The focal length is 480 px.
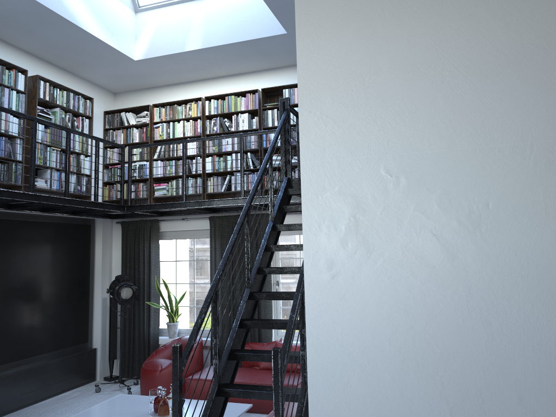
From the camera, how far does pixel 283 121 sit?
180 inches

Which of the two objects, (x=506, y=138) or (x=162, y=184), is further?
(x=162, y=184)

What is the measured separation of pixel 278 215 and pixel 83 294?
14.2 ft

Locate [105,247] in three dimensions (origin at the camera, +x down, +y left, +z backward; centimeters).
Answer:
(91, 271, -753)

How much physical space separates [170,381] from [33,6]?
4664 mm

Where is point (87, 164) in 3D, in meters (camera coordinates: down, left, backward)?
(-0.36, 2.73, -6.88)

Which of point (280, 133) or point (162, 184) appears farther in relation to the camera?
point (162, 184)

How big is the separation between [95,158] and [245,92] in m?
2.28

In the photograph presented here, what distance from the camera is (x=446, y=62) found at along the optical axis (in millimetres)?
1820

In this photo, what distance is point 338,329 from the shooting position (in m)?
1.84

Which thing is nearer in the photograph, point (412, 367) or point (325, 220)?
point (412, 367)

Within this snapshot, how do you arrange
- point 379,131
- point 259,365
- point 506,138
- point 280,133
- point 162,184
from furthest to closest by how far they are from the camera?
point 162,184
point 259,365
point 280,133
point 379,131
point 506,138

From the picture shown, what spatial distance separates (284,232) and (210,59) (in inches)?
104

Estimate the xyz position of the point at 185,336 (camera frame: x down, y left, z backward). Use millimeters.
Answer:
(2099, 1320, -6863)

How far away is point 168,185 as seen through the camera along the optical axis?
724cm

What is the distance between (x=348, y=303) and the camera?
6.02 feet

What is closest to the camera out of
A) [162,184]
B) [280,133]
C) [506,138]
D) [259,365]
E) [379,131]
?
[506,138]

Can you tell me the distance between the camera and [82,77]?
7259 millimetres

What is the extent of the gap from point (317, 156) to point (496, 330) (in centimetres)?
91

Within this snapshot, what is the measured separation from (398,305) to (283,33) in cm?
486

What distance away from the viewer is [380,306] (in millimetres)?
1796

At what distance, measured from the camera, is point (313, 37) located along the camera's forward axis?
6.59 feet

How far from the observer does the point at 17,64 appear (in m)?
6.18
